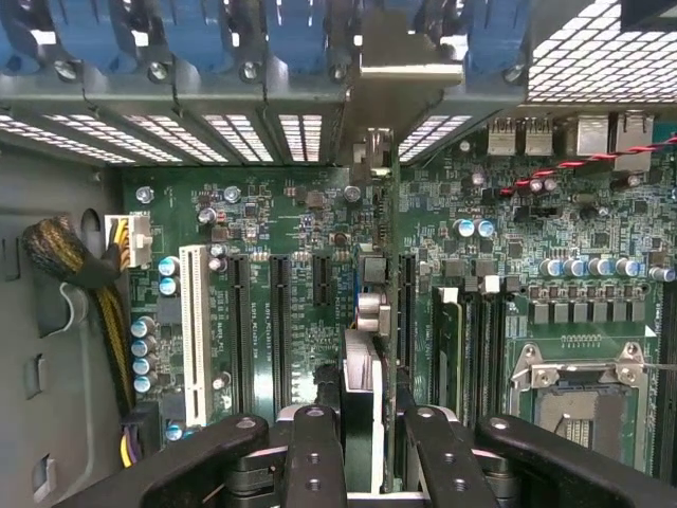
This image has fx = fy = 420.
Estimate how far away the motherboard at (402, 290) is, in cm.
21.6
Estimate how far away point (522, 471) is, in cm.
9.5
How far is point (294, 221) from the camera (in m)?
0.205
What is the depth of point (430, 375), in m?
0.214
